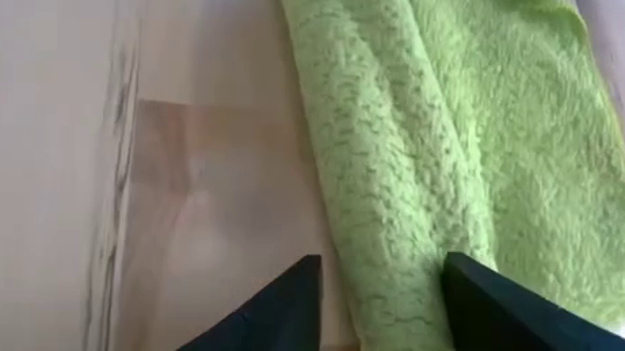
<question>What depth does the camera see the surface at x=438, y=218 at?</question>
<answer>11.0 centimeters</answer>
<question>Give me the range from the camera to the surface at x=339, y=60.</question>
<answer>12.3 centimeters</answer>
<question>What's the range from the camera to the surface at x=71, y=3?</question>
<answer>12.0 centimeters</answer>
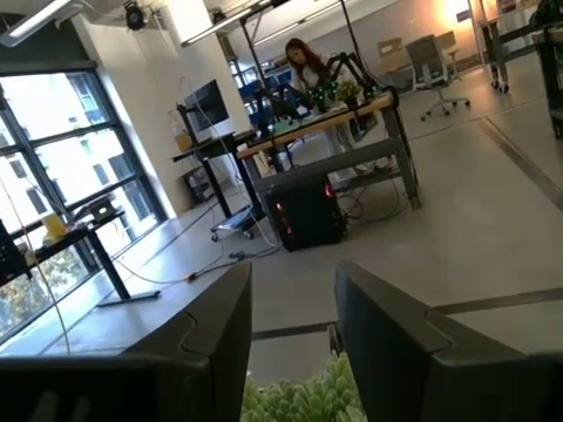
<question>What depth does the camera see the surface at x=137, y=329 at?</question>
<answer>284.0 centimeters</answer>
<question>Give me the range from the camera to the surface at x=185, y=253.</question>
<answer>417.1 centimeters</answer>
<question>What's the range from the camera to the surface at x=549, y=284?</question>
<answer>178.9 centimeters</answer>
